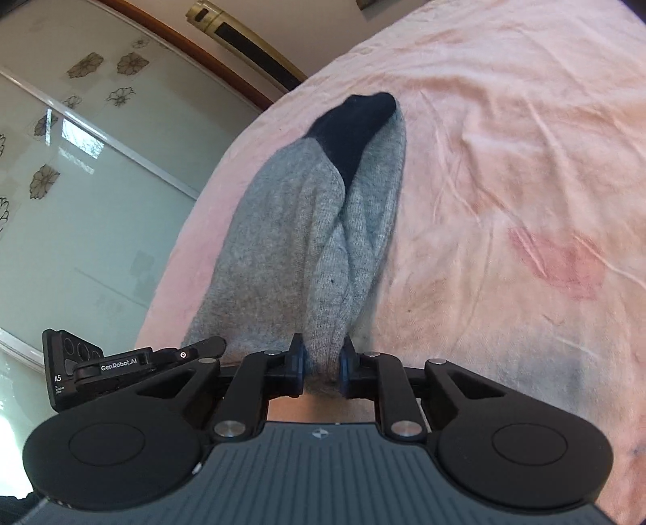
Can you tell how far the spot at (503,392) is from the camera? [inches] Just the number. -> 2.6
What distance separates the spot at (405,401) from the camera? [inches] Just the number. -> 2.7
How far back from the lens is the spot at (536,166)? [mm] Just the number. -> 126
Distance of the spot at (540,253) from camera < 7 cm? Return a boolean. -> false
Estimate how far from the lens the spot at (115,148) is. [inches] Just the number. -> 32.4
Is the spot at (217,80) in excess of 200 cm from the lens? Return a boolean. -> false
